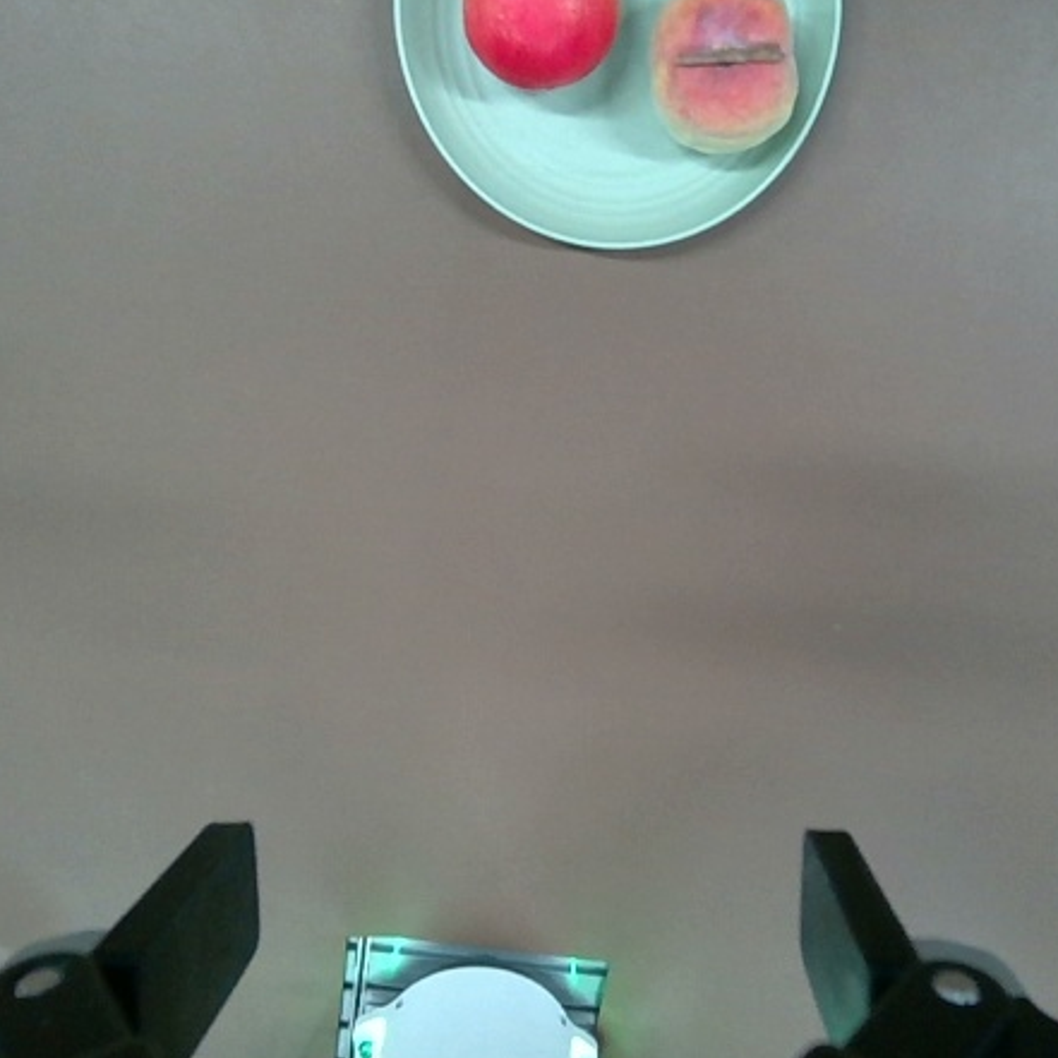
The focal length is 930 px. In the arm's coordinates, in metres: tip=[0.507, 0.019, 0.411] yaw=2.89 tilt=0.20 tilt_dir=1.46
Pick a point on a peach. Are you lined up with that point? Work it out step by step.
Peach: pixel (723, 46)
Spot straight below the gripper: (552, 404)
Error right in the image ≈ 0.085 m
Error up in the image ≈ 0.182 m
Image right, in the arm's axes = (cos(yaw), sin(yaw)) = (cos(2.89), sin(2.89)) = (-0.969, 0.249)
Image up, in the arm's axes = (-sin(yaw), cos(yaw)) = (-0.249, -0.969)
Move = error right × image right + error up × image up = 0.085 × (-0.969, 0.249) + 0.182 × (-0.249, -0.969) = (-0.128, -0.155) m
New position = tip + move = (0.507, 0.019) + (-0.128, -0.155) = (0.379, -0.136) m
Distance to move = √((-0.128)² + (-0.155)²) = 0.201 m
Lined up (within 0.02 m)? 0.201 ≥ 0.02, so no
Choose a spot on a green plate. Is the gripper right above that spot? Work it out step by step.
Green plate: pixel (579, 161)
Spot straight below the gripper: (552, 404)
Error right in the image ≈ 0.018 m
Error up in the image ≈ 0.135 m
Image right, in the arm's axes = (cos(yaw), sin(yaw)) = (cos(2.89), sin(2.89)) = (-0.969, 0.249)
Image up, in the arm's axes = (-sin(yaw), cos(yaw)) = (-0.249, -0.969)
Move = error right × image right + error up × image up = 0.018 × (-0.969, 0.249) + 0.135 × (-0.249, -0.969) = (-0.051, -0.126) m
New position = tip + move = (0.507, 0.019) + (-0.051, -0.126) = (0.456, -0.107) m
Distance to move = √((-0.051)² + (-0.126)²) = 0.136 m
Lined up (within 0.02 m)? 0.136 ≥ 0.02, so no
